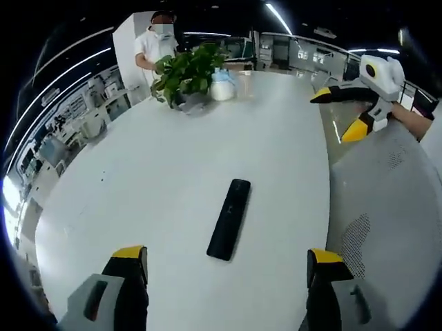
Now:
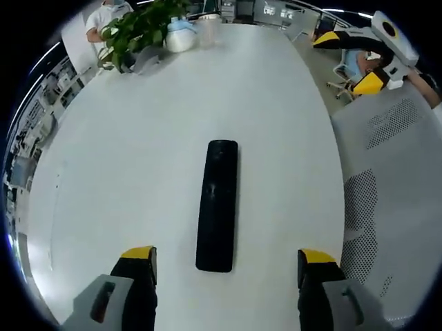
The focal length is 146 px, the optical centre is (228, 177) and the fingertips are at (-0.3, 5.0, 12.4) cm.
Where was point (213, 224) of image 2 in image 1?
[225, 228]
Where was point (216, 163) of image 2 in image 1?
[236, 192]
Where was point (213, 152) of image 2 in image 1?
[234, 185]
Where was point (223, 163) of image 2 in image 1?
[239, 193]
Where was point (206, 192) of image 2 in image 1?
[224, 210]
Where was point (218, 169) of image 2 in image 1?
[235, 197]
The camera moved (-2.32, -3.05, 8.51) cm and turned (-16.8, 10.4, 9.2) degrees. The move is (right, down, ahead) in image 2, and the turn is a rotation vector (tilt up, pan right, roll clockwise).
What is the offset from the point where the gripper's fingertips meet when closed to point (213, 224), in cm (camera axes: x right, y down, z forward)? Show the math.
Same point in image 1: (225, 228)
Lens distortion: small
Corrected for the turn = (225, 228) rotated by (16.8, -10.4, -9.2) degrees = (204, 186)
Parallax in y = 186 − 224 = -38 px
Pixels from centre = 186 − 177 = 9 px
Depth = (focal length × move down − pixels from centre × move ahead) ÷ parallax = (146 × (-3.05) − 9 × 8.51) ÷ (-38) = (-445.3 − 76.59) ÷ (-38) = -521.89 ÷ (-38) = 13.7 cm
Right of the camera ≈ -1.5 cm
Down from the camera ≈ 4.6 cm
From the fingertips = (right, down, depth) − fingertips = (-1.5, 4.6, 13.7) − (-0.3, 5.0, 12.4) = (-1.2, -0.4, 1.3) cm
Between the fingers? maybe
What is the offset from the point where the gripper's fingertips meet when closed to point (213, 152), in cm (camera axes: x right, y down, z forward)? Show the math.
Same point in image 1: (234, 185)
Lens distortion: small
Corrected for the turn = (234, 185) rotated by (16.8, -10.4, -9.2) degrees = (205, 143)
Parallax in y = 143 − 152 = -9 px, too small to triangulate
Depth by eye ≈ 17.0 cm
Right of the camera ≈ -1.9 cm
Down from the camera ≈ -3.0 cm
From the fingertips = (right, down, depth) − fingertips = (-1.9, -3.0, 17.0) − (-0.3, 5.0, 12.4) = (-1.6, -8.0, 4.6) cm
Between the fingers? no
